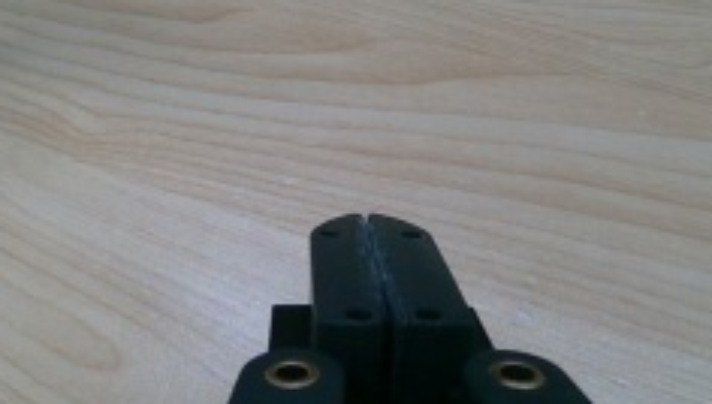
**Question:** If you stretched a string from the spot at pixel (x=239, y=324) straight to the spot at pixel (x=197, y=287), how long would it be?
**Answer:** about 1.5 centimeters

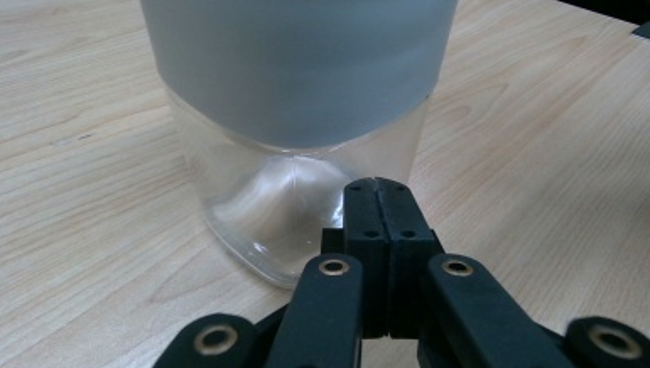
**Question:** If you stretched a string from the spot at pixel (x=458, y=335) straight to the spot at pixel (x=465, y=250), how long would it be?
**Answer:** about 16.7 centimeters

